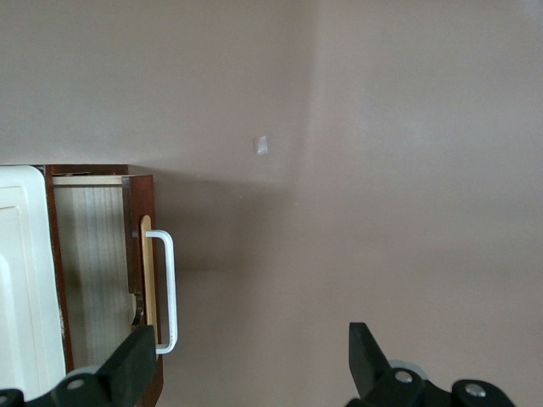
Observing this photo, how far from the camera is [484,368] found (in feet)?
2.05

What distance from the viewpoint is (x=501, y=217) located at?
58.3 cm

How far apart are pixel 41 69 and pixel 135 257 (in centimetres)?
38.5

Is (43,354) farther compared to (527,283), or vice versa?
(527,283)

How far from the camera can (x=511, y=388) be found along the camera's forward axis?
0.63m

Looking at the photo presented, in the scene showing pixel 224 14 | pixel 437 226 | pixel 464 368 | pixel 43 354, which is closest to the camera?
pixel 43 354

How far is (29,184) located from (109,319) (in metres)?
0.20

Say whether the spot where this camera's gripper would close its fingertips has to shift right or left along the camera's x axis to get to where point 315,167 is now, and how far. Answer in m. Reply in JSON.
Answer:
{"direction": "right", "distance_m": 0.083}

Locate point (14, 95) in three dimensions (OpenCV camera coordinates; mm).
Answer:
(-434, -190, 549)

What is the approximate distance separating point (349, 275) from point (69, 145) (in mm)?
542

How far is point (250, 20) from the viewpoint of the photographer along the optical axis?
0.53 metres

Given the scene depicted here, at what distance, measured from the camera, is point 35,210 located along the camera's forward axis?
0.35 meters

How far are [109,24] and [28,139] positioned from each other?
0.24 metres

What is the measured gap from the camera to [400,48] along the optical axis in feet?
1.77

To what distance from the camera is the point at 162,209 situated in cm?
57.8

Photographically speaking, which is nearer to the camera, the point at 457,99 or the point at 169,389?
the point at 457,99

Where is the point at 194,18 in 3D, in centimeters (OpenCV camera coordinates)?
(-12.9, -31.0, 53.2)

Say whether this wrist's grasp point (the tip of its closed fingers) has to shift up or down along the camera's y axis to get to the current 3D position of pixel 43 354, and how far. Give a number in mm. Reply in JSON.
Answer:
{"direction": "down", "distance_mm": 107}

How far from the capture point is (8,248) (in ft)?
1.04

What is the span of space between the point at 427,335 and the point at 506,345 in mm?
152

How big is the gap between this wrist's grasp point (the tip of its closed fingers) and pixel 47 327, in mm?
325

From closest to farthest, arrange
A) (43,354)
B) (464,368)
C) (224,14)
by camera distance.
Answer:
(43,354)
(224,14)
(464,368)

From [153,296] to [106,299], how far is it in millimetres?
62

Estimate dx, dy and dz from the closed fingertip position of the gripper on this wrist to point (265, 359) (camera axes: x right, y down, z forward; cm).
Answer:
(-0.5, 23.5, 45.9)

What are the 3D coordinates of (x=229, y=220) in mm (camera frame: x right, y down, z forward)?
(-79, 20, 581)

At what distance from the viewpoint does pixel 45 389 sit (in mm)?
359

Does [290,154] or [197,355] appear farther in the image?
[197,355]
